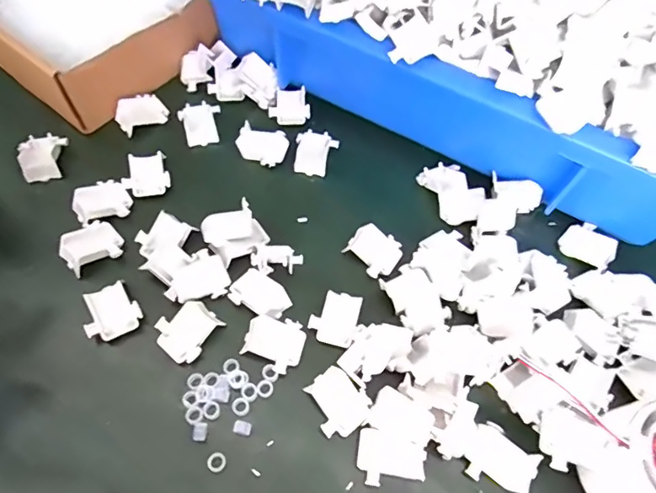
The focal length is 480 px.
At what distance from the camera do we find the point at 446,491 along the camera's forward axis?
24.4 centimetres

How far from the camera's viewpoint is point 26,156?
315 mm

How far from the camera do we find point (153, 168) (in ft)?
1.037

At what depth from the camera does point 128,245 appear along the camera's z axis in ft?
0.973

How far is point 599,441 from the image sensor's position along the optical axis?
233mm

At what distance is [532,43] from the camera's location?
25.9cm

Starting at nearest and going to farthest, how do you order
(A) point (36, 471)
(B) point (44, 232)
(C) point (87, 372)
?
(A) point (36, 471) → (C) point (87, 372) → (B) point (44, 232)

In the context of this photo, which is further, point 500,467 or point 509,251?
point 509,251

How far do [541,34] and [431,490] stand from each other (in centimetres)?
24.6

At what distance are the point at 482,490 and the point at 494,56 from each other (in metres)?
0.230

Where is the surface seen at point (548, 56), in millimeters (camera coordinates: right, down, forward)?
(120, -103, 260)

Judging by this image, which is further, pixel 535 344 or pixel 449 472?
pixel 535 344

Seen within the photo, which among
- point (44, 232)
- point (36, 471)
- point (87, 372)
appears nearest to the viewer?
point (36, 471)

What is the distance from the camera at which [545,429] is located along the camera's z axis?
238mm

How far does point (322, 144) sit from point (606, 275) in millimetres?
205

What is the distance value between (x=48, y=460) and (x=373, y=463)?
16.4 centimetres

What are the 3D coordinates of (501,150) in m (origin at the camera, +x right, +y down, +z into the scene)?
(0.114, -0.063, 0.315)

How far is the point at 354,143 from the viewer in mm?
348

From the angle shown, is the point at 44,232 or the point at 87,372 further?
the point at 44,232

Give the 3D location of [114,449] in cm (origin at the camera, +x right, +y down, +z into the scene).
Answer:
(-10.9, 10.3, 24.4)

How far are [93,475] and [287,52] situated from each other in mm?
278

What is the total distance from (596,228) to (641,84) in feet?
0.320

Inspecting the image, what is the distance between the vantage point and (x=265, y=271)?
11.39 inches
